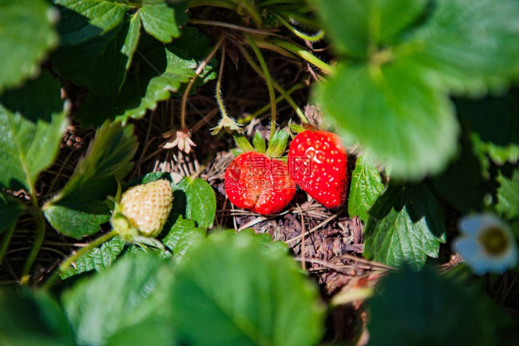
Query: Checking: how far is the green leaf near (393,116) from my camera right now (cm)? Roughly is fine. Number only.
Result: 18
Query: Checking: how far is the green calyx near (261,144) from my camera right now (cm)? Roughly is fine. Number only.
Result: 25
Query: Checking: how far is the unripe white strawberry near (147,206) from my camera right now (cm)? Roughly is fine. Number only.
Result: 23
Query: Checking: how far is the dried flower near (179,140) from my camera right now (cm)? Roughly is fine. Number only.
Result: 25
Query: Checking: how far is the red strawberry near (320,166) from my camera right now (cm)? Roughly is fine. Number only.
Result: 24
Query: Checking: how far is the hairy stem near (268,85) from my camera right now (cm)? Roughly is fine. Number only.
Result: 25
